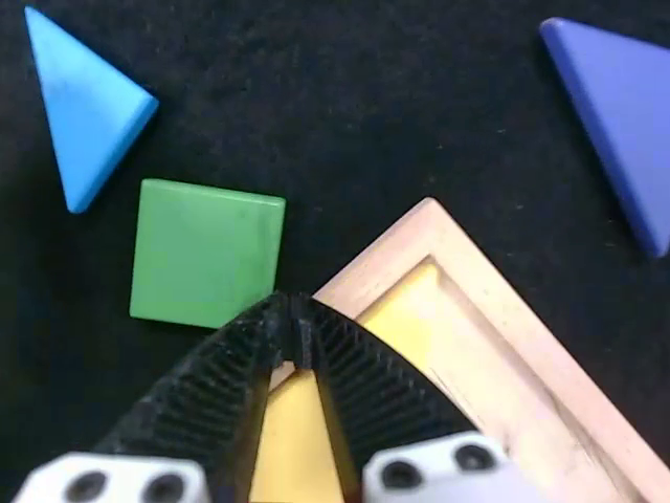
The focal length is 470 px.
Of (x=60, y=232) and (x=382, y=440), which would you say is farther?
(x=60, y=232)

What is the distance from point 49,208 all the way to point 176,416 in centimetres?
7.1

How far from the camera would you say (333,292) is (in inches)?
4.91

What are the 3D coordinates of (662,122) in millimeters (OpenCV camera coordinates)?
(81, -30, 116)

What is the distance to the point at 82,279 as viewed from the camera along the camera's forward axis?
0.126m

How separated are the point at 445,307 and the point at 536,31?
0.074m

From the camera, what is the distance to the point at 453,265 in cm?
12.4

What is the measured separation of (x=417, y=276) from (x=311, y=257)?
2.8cm

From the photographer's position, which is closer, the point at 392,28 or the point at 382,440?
the point at 382,440

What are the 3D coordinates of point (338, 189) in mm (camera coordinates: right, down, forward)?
(3, -14, 124)

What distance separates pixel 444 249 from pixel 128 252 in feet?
0.271

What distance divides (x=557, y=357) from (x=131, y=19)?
14.0cm

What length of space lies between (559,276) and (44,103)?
5.54 inches

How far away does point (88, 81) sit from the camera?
0.112 m

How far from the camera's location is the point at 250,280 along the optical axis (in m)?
0.120

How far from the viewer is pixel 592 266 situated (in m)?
0.129

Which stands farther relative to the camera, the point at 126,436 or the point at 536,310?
the point at 536,310

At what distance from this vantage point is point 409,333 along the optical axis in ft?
0.419

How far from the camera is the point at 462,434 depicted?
0.268 feet

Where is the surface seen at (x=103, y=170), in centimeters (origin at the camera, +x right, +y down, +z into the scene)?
(-5.5, -1.8, 11.6)

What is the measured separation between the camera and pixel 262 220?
0.118 meters
